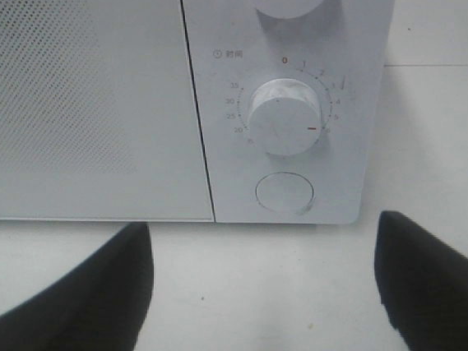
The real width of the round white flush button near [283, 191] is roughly 1.4 inches.
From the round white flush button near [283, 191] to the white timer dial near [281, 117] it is 2.7 inches.
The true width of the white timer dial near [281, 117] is 1.4 inches.
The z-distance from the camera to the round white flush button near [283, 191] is 9.9 inches.
